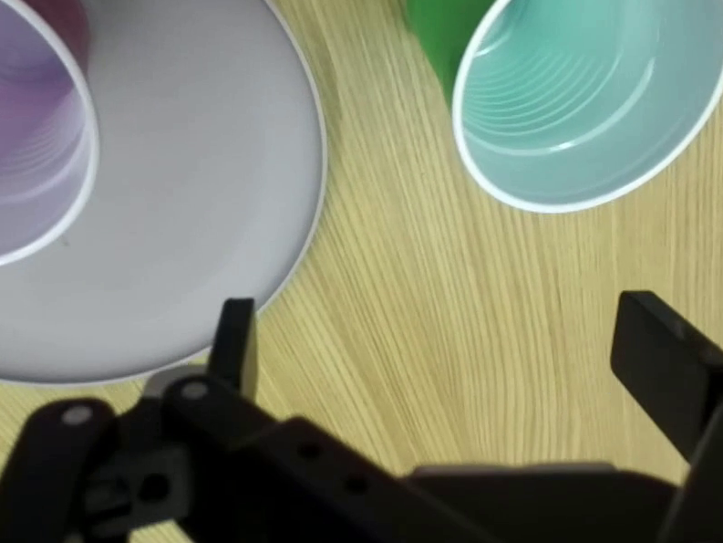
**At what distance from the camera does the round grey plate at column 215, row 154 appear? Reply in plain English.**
The estimated depth of the round grey plate at column 215, row 154 from the camera is 321 mm.

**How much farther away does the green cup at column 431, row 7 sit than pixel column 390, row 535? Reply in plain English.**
The camera's distance to the green cup at column 431, row 7 is greater than its distance to pixel column 390, row 535 by 179 mm.

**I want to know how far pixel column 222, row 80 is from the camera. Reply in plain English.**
Pixel column 222, row 80 appears at a camera distance of 299 mm.

